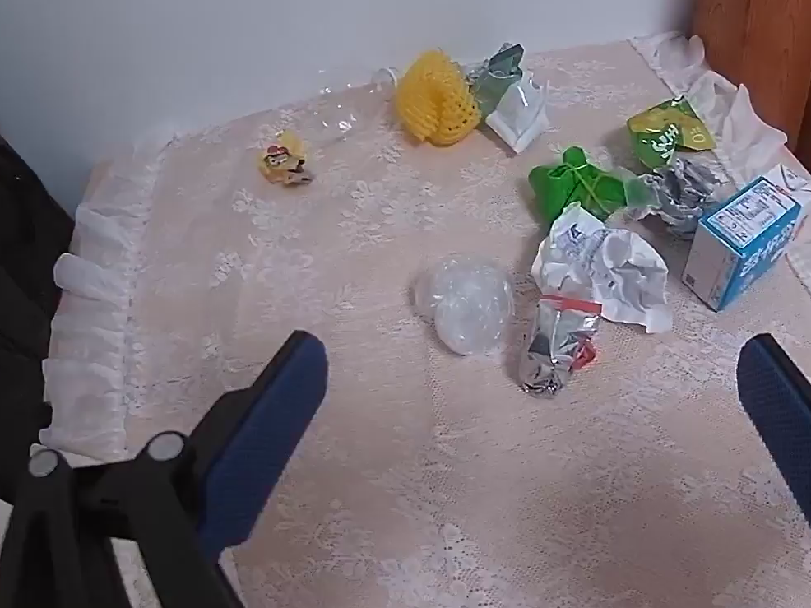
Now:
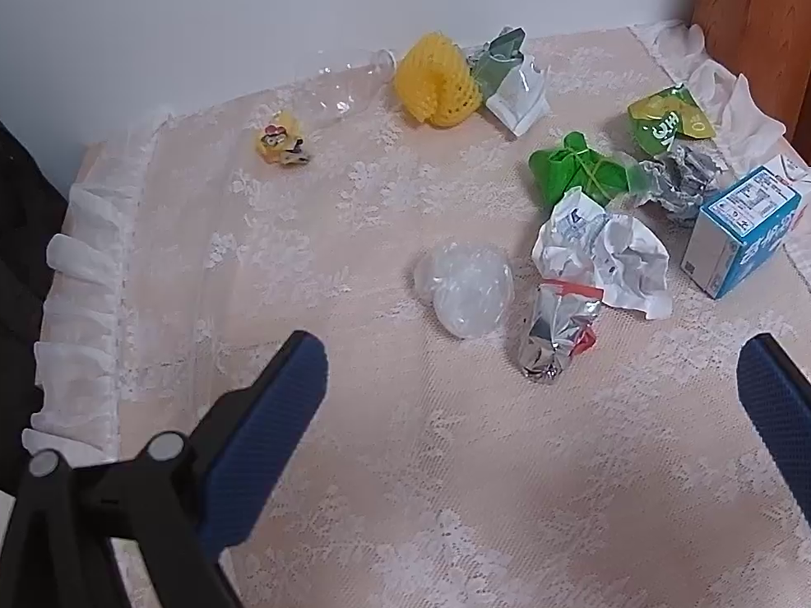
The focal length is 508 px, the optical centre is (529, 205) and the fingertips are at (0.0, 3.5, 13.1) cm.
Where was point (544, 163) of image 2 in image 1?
[543, 179]
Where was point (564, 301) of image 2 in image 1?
[563, 317]
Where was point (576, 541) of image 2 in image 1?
[578, 555]
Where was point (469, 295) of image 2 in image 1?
[469, 312]
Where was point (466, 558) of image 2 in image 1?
[468, 571]
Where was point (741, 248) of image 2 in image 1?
[741, 260]
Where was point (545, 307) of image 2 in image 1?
[544, 323]
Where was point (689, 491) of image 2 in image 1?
[692, 503]
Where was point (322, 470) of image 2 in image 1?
[326, 484]
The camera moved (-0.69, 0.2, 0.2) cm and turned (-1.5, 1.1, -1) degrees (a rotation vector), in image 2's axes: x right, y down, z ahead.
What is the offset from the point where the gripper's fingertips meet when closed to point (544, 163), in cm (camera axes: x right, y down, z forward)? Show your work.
Match in image 1: (543, 179)
Lens distortion: too large to triangulate
Depth ≈ 38.4 cm
Right of the camera = (x - centre x) * depth / focal length = (544 - 529) * 38.4 / 508 = 1.1 cm
Down from the camera = (y - centre y) * depth / focal length = (163 - 205) * 38.4 / 508 = -3.2 cm
Offset = (right, down, depth) - fingertips = (1.1, -3.2, 38.4) - (0.0, 3.5, 13.1) = (1.1, -6.7, 25.3) cm
Between the fingers? no
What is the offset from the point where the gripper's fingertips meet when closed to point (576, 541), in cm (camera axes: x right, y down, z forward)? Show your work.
Match in image 1: (578, 555)
Lens distortion: too large to triangulate
Depth ≈ 23.5 cm
Right of the camera ≈ 2.6 cm
Down from the camera ≈ 18.6 cm
Offset = (right, down, depth) - fingertips = (2.6, 18.6, 23.5) - (0.0, 3.5, 13.1) = (2.6, 15.1, 10.4) cm
Between the fingers? no
